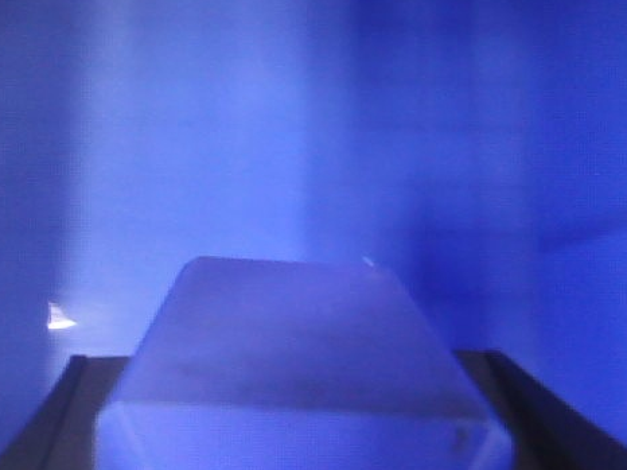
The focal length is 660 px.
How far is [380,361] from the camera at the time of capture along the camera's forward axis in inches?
3.38

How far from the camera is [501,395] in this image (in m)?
0.104

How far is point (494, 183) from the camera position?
38.1cm

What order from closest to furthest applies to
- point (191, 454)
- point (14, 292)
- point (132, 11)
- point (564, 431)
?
point (191, 454) < point (564, 431) < point (14, 292) < point (132, 11)

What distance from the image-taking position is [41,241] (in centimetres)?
34.6

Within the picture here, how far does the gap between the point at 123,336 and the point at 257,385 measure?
11.17 inches

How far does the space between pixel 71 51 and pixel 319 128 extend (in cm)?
14.5

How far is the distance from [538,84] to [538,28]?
0.103 feet

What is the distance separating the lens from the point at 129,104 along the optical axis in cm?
36.5

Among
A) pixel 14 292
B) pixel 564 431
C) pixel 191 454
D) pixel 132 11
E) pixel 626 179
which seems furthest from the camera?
pixel 132 11

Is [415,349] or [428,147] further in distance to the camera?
[428,147]

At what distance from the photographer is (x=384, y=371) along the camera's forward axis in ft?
0.273

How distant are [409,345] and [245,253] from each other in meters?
0.266

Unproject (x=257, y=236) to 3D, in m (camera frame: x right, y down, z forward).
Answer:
(-0.030, 0.001, 0.362)

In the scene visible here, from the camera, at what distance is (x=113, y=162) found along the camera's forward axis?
1.174 feet

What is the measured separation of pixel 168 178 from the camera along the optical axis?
0.361 metres

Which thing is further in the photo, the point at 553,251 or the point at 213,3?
the point at 213,3

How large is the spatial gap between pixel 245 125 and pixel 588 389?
0.722ft

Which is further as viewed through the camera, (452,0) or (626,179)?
(452,0)

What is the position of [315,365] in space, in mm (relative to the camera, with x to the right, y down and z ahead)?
(0, 16, 83)

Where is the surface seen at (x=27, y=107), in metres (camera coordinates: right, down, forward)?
(-0.155, -0.070, 0.356)

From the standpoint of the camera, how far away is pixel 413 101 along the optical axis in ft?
1.266

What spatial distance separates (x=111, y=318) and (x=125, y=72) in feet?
0.449
